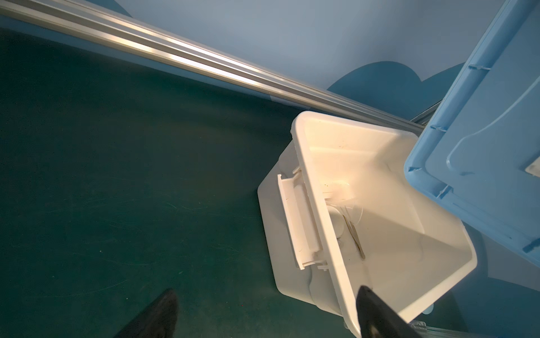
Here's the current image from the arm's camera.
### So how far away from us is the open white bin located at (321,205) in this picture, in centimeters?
About 18.9 cm.

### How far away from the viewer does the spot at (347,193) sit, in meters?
About 0.470 m.

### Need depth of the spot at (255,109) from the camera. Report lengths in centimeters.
About 43.1 cm.

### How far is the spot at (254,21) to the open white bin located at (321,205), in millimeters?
About 314 mm.

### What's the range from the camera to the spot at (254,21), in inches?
About 12.5 in.

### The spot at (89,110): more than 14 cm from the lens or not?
Yes.

